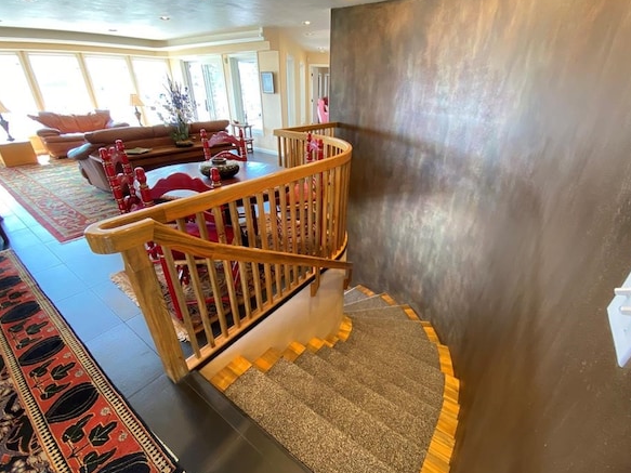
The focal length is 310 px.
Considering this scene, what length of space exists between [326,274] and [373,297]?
5.12 ft

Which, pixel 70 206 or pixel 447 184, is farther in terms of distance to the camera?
pixel 70 206

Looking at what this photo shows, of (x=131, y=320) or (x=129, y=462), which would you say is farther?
(x=131, y=320)

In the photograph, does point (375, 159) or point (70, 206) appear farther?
point (70, 206)

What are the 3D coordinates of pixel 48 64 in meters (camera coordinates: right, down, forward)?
(-6.42, -4.13, 7.77)

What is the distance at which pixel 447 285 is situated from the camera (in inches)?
108

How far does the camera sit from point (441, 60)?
2635mm

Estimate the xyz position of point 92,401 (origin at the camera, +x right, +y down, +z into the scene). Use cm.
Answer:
(-109, 81, 153)

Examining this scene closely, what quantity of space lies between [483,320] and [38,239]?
13.7 ft

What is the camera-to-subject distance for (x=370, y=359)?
2478mm

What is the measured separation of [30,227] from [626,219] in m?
4.86

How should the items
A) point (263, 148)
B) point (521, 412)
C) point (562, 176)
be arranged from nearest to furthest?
point (521, 412) → point (562, 176) → point (263, 148)

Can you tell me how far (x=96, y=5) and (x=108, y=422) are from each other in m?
5.50

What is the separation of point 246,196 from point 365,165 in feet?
8.20

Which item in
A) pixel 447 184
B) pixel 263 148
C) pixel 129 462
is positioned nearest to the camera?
pixel 129 462

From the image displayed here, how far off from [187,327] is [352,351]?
161 centimetres

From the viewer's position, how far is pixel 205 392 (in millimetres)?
1423

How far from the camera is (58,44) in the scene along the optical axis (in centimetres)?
764

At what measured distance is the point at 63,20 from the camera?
5.61 meters

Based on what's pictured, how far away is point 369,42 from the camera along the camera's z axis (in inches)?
132

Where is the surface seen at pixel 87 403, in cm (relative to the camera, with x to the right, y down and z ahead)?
(-111, 82, 152)

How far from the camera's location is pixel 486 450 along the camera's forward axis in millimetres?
969

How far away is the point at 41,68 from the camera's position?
7.69m
